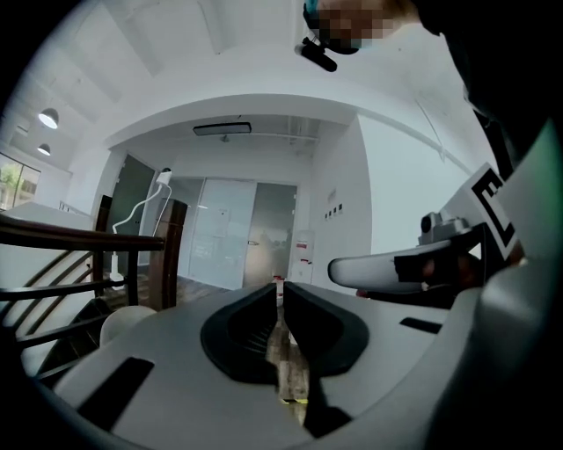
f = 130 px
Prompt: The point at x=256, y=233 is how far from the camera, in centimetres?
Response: approx. 255.4 centimetres

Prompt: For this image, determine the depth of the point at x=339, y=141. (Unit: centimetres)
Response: approx. 117.2 centimetres

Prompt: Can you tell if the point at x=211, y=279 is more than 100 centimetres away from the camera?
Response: yes

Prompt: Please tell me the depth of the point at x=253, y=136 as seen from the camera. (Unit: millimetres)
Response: approx. 2796 millimetres

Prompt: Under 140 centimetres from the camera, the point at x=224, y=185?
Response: no

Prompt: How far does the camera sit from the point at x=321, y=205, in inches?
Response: approx. 66.9 inches

